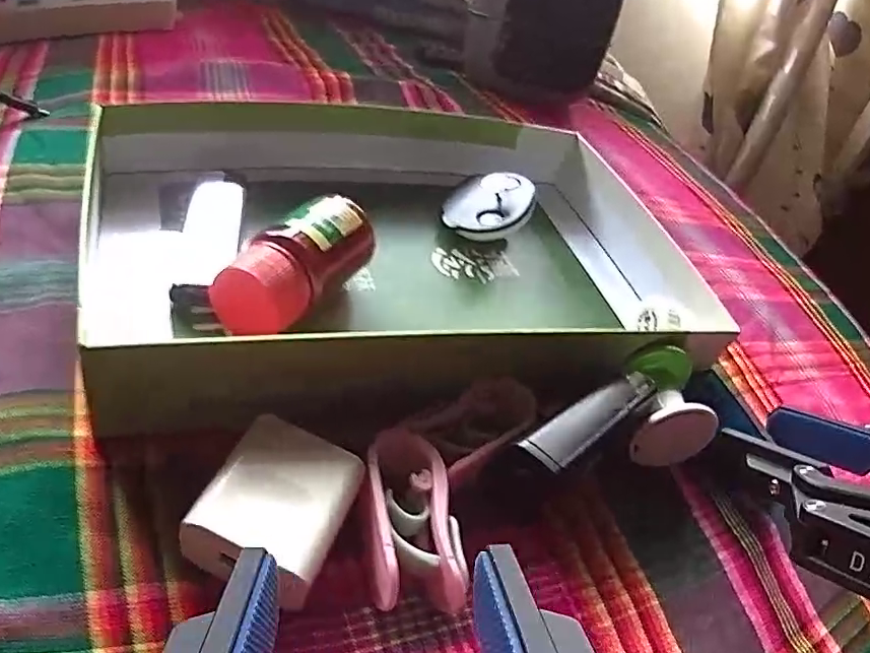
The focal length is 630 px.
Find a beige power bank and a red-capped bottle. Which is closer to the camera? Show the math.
Beige power bank: pixel (278, 506), depth ≈ 14.4 cm
Red-capped bottle: pixel (294, 266), depth ≈ 18.6 cm
Compare the depths: 14.4 < 18.6
Answer: beige power bank
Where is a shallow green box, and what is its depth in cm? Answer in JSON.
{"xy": [132, 159], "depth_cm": 24.3}
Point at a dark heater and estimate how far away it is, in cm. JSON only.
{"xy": [542, 16], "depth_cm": 38.6}
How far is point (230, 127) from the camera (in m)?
0.249
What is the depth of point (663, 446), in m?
0.202
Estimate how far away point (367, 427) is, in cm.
18.9
